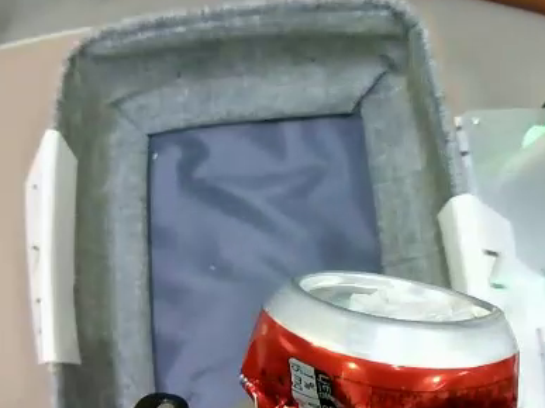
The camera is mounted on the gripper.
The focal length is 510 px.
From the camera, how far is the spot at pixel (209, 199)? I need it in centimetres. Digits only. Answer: 35.6
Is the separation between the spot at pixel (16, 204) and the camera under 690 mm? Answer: Yep.
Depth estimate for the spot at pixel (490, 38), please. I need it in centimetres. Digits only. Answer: 136.3
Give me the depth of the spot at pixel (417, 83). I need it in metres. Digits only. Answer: 0.306
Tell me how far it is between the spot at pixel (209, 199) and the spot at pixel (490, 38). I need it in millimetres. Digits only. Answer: 1310
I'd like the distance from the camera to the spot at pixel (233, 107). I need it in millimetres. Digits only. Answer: 363
